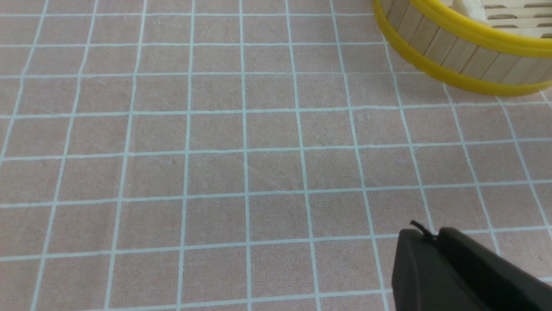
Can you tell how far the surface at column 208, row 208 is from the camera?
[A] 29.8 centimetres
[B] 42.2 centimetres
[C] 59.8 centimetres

A

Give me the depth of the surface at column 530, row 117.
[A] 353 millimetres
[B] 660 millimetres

A

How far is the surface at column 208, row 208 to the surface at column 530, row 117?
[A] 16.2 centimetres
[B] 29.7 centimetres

B

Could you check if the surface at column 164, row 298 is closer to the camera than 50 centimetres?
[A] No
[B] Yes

B

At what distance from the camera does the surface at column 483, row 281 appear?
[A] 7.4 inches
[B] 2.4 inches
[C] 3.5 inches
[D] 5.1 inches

C

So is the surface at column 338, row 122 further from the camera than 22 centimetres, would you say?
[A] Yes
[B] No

A

